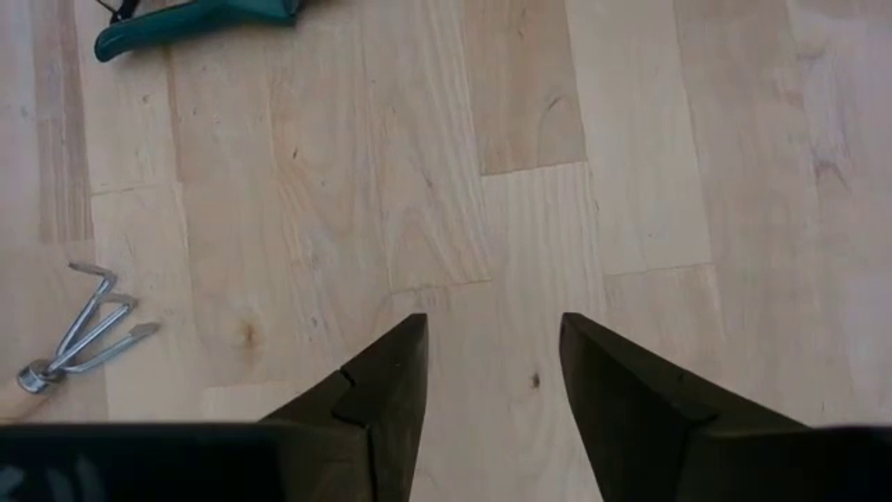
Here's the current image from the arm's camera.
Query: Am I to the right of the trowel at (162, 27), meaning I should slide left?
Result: Yes
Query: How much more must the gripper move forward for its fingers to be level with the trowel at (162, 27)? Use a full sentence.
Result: The fingertips would draw level with the trowel at (162, 27) after a forward move of 0.138 m.
